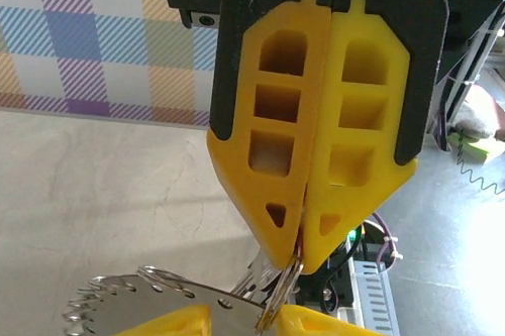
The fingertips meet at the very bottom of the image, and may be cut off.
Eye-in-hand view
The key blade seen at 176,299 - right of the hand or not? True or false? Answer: false
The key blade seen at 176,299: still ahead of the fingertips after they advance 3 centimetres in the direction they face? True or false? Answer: false
